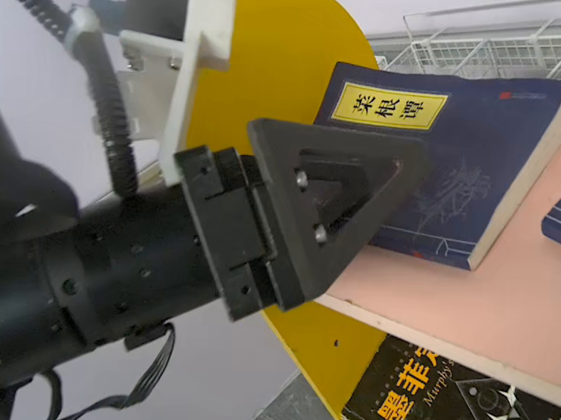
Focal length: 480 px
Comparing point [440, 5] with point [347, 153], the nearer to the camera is point [347, 153].
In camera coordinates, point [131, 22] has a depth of 214 mm.
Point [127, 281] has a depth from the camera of 203 mm.
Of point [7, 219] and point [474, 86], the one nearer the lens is point [7, 219].
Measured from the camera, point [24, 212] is 199 mm away.
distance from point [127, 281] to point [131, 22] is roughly 99 mm
